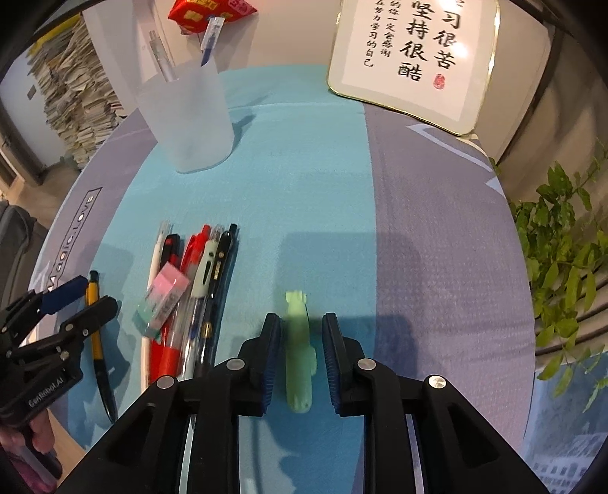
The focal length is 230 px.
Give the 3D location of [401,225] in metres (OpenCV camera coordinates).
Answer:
(0.072, -0.024, 0.158)

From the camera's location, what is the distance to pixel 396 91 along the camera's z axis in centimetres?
20.6

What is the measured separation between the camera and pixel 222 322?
0.441 feet

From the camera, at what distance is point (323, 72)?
0.932ft

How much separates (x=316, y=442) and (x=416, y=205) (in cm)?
17.8

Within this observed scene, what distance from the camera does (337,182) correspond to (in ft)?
0.581

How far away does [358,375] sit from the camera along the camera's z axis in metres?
0.073

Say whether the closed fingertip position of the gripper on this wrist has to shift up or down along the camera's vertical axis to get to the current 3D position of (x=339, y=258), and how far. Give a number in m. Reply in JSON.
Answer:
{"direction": "up", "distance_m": 0.037}

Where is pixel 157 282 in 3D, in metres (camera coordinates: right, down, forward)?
(-0.092, 0.014, 0.127)

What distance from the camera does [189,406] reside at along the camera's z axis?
61mm

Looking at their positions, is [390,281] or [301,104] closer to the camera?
[390,281]

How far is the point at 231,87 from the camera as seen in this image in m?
0.278

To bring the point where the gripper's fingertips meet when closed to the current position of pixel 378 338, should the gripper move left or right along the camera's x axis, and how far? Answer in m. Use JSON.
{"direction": "right", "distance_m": 0.043}

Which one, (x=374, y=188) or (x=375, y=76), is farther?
(x=375, y=76)

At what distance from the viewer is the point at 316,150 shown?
19.5 centimetres

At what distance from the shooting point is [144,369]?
11.6cm

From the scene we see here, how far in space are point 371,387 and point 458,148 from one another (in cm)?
25.9

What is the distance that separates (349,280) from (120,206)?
0.235 metres

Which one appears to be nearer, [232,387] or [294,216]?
[232,387]

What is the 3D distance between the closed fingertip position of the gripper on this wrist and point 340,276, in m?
0.037

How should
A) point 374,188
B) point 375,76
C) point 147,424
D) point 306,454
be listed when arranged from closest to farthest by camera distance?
point 147,424 → point 306,454 → point 374,188 → point 375,76

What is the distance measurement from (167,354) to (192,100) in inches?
7.00

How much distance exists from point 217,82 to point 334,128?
0.122m

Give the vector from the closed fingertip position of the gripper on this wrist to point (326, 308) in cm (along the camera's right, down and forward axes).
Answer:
(1.3, -0.8, 0.7)

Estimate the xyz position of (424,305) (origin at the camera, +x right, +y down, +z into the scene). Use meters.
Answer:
(0.077, 0.029, 0.132)

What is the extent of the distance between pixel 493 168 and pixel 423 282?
189 mm

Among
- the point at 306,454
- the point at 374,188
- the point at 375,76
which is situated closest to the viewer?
the point at 306,454
